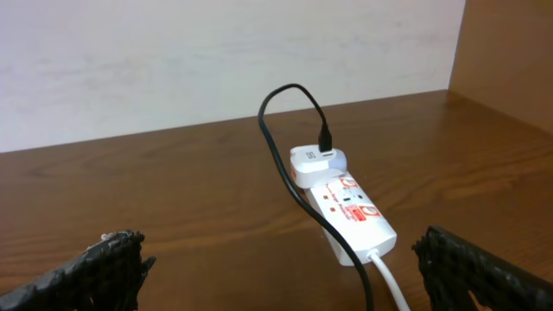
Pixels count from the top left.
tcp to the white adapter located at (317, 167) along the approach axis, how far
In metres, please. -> 0.230
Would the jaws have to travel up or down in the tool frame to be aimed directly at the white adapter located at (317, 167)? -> down
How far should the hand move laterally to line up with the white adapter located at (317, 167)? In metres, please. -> right by 0.051
